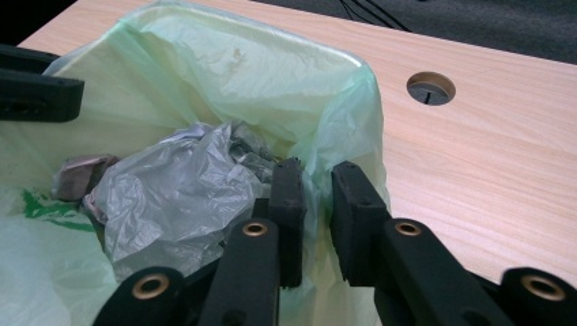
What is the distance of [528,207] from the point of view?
0.243m

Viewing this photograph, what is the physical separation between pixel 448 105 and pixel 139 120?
0.941ft

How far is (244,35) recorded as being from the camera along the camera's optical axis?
0.523 feet

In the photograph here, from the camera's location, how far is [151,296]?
5.3 cm

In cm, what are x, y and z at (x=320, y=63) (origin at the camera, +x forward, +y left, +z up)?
(13.3, -1.5, 4.5)

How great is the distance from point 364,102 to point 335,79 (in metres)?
0.022

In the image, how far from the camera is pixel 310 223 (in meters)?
0.089

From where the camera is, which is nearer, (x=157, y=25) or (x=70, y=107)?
(x=70, y=107)

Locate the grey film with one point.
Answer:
(170, 184)

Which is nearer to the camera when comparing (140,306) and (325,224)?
(140,306)

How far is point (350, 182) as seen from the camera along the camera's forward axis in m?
0.086

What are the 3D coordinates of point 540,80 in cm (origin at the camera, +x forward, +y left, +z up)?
(30.9, -26.6, 8.6)

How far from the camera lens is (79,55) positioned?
162 mm

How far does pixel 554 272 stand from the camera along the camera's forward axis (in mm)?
217

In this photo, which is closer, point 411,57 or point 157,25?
point 157,25

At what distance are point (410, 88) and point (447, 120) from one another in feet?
0.195

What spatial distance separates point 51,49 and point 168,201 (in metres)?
0.412

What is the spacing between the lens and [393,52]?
0.351 m
